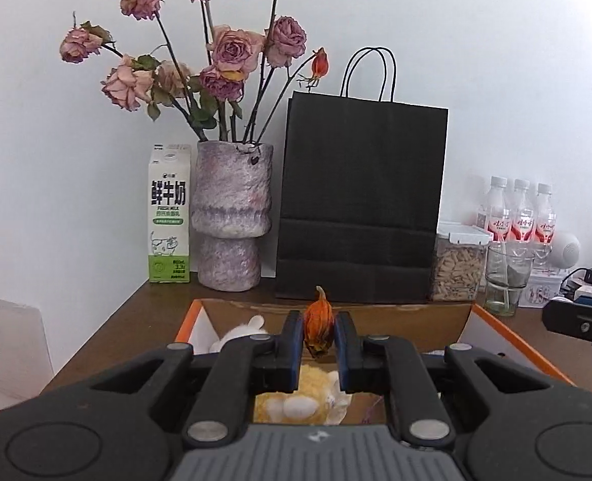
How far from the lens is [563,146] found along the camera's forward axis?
65.1cm

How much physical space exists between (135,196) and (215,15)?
377 mm

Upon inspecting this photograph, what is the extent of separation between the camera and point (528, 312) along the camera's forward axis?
570mm

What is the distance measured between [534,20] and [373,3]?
1.208 feet

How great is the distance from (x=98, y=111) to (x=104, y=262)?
0.305 m

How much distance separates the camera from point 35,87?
2.068 ft

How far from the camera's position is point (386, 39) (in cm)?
61.5

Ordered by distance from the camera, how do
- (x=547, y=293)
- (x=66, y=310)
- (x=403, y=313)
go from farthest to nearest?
(x=66, y=310)
(x=547, y=293)
(x=403, y=313)

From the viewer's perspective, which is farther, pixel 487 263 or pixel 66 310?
pixel 66 310

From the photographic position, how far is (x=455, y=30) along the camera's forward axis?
0.606 metres

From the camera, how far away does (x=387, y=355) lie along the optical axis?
93mm

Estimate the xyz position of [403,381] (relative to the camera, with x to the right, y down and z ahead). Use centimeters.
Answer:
(2.3, 3.1, 7.7)

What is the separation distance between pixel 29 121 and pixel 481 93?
94.7cm

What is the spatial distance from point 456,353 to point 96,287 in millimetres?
796

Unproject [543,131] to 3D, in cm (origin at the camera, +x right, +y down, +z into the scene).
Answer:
(51.4, -22.7, 64.6)

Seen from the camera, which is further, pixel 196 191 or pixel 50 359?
pixel 50 359

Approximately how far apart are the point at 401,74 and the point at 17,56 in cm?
84.1

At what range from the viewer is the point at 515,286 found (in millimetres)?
551

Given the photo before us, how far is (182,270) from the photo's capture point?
62.2cm

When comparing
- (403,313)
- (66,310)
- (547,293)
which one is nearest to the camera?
(403,313)

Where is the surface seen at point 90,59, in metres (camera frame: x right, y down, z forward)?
(-0.423, -0.359, 0.621)

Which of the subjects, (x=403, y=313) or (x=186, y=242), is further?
(x=186, y=242)

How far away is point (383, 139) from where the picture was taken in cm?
56.1
